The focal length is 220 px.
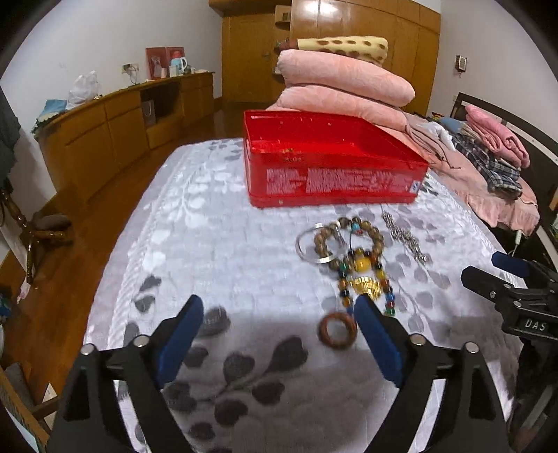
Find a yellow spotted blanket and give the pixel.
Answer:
[349,47]

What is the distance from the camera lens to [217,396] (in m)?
0.102

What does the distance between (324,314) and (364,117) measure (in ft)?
3.174

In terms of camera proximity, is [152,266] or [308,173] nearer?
[152,266]

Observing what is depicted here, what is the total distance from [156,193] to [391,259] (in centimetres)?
29.7

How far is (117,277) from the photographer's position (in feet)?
0.510

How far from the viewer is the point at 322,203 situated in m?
0.246

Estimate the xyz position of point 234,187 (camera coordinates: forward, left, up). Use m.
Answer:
(0.268, 0.057, 0.064)

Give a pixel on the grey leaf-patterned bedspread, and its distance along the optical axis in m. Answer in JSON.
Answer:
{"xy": [209, 244], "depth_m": 0.194}

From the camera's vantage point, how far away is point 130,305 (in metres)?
0.138

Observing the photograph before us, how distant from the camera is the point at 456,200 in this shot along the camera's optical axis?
300 millimetres

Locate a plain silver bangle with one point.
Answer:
(314, 247)

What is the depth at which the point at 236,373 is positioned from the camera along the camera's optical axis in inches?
4.53

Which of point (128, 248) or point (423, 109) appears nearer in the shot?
point (128, 248)

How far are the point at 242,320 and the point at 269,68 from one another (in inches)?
152.40

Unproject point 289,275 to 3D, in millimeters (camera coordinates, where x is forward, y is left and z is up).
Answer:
(175, -9, -32)

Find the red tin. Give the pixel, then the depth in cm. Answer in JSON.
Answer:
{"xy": [331, 160], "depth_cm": 20.7}

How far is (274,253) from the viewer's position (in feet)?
0.631

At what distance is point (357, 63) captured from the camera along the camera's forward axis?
0.664m

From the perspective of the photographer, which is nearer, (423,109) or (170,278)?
(170,278)

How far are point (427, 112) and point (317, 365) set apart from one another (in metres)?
3.803
